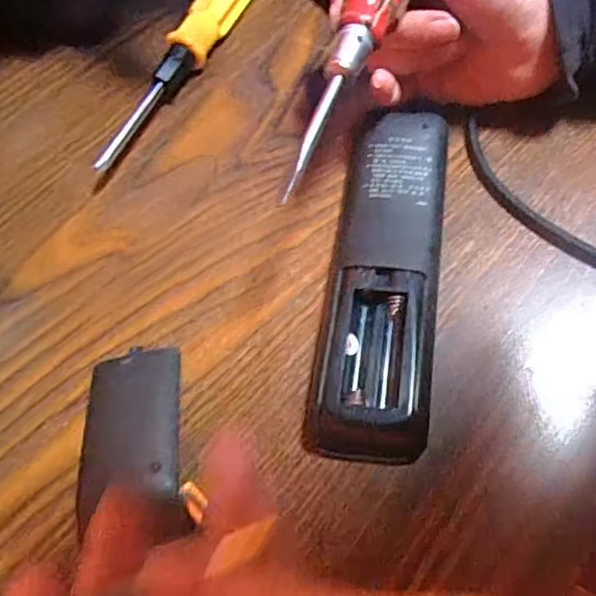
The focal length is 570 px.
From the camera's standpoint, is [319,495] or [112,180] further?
[112,180]

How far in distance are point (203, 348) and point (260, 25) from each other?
0.19m

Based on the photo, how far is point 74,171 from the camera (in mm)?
290

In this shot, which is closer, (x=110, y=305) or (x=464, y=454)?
(x=464, y=454)

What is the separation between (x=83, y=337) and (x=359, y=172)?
133mm

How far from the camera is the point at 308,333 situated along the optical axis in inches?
9.21

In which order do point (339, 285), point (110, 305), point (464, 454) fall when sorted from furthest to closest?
point (110, 305) > point (339, 285) > point (464, 454)

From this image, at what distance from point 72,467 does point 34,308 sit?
0.07 meters

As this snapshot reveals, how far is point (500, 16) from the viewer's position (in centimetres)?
22.0

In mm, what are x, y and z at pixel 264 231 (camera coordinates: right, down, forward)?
(-14, -30, 259)

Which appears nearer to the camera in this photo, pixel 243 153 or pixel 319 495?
pixel 319 495

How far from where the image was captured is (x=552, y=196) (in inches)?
9.58

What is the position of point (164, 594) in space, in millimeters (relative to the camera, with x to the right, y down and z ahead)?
(-25, 59, 118)

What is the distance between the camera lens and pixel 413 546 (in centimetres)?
19.2

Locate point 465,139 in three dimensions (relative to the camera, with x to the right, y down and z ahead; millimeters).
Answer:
(81, -76, 264)

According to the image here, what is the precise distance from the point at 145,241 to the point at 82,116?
8.7cm

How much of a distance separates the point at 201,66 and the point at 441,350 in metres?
0.20

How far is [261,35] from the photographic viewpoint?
0.32 metres

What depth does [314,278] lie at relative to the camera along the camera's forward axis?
0.24m

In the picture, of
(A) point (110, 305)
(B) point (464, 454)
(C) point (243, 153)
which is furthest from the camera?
(C) point (243, 153)

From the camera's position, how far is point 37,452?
0.23 m

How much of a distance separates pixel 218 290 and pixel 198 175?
63 millimetres

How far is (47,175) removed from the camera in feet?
0.96
